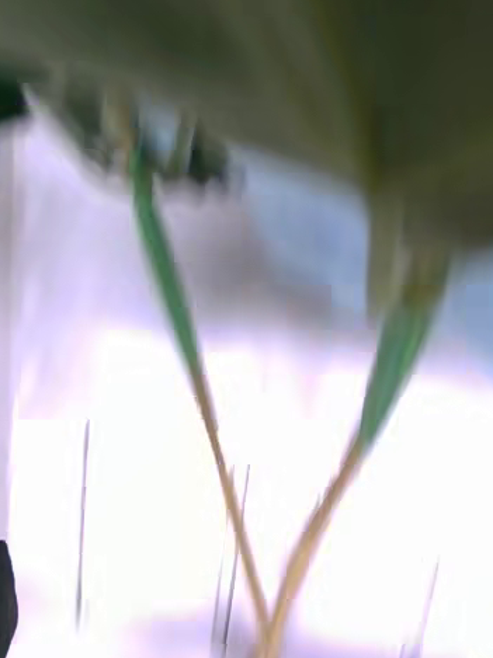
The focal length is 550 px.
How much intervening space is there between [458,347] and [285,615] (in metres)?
0.104

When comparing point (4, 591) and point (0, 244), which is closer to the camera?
point (4, 591)

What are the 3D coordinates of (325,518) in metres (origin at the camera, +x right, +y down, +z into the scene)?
(0.024, 0.059, 0.175)

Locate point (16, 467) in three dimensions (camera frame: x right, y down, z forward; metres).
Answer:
(-0.078, 0.047, 0.192)

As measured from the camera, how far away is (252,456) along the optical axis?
0.172 meters

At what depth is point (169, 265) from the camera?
0.163 metres

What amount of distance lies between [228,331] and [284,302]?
1.9 cm

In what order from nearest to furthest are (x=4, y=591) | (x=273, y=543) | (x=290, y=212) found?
1. (x=4, y=591)
2. (x=290, y=212)
3. (x=273, y=543)

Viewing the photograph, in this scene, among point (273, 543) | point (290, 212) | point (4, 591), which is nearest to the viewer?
point (4, 591)

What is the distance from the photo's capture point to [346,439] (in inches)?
6.55

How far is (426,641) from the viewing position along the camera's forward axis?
177mm

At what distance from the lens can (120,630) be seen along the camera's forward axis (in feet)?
0.652

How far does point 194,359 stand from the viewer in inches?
6.67

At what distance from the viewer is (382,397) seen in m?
0.160

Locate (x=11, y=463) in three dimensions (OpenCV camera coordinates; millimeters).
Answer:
(-79, 46, 192)

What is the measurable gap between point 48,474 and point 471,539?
0.135 meters

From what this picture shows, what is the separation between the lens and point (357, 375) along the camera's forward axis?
15.8 centimetres

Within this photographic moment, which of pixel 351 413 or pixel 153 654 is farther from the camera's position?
pixel 153 654

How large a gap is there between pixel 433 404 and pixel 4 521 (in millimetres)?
151

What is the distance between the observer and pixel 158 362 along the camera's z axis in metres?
0.172

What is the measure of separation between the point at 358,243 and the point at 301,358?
1.45 inches

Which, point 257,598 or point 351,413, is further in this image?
point 257,598

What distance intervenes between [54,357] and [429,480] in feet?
0.399
